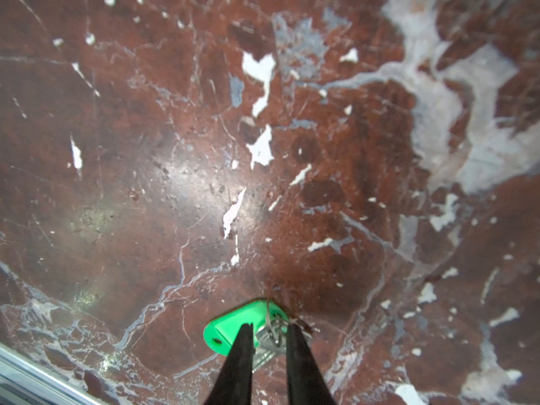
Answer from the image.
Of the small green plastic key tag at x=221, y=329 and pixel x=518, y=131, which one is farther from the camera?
The small green plastic key tag at x=221, y=329
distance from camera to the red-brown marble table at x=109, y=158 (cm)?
9.6 centimeters
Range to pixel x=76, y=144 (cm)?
9.7 centimeters
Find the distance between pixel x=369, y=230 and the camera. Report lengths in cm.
8.5 centimeters
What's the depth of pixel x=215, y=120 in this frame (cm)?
8.2 centimeters
